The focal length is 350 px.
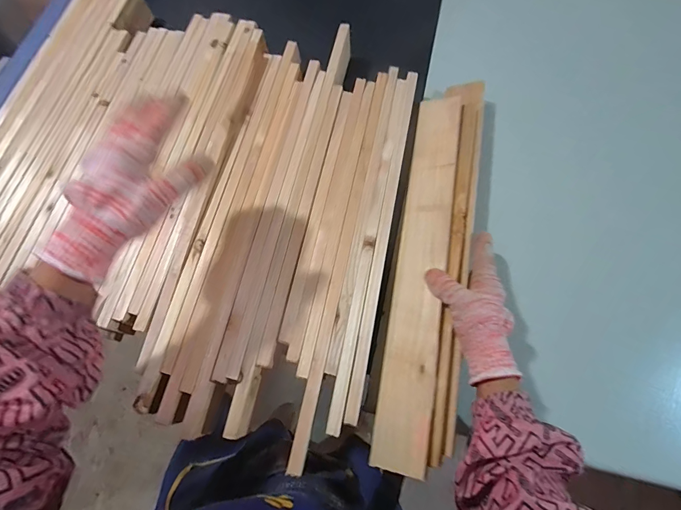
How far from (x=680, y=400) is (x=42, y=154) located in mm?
1194

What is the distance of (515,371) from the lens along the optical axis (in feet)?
1.22

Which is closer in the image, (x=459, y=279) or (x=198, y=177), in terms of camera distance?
(x=198, y=177)

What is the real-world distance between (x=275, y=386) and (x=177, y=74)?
568 mm

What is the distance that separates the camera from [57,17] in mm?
577

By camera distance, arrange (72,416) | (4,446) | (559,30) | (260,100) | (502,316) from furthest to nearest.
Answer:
1. (72,416)
2. (559,30)
3. (260,100)
4. (502,316)
5. (4,446)

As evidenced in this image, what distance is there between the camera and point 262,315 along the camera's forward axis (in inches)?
16.81

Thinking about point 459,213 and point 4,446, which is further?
point 459,213

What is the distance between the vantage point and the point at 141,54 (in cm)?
55.6

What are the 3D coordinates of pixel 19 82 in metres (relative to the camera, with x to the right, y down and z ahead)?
(-0.480, -0.258, 0.529)

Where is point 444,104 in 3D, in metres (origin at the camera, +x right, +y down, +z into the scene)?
(0.157, -0.227, 0.534)

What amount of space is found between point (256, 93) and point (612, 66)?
85.3cm

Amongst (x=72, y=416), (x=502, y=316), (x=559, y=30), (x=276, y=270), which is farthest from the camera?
(x=72, y=416)

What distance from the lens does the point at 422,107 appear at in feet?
1.80

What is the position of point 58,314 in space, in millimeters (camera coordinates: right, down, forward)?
(-222, 47, 280)

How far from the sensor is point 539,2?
83.7 centimetres

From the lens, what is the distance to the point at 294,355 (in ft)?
1.35

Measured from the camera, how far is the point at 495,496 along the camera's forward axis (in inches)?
12.97

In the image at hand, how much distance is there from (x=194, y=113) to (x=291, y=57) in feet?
0.58

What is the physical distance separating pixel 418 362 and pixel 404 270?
0.11 metres

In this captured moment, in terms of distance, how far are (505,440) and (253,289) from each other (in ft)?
1.02

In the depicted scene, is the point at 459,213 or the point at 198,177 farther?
the point at 459,213

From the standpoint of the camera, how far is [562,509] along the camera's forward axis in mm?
290
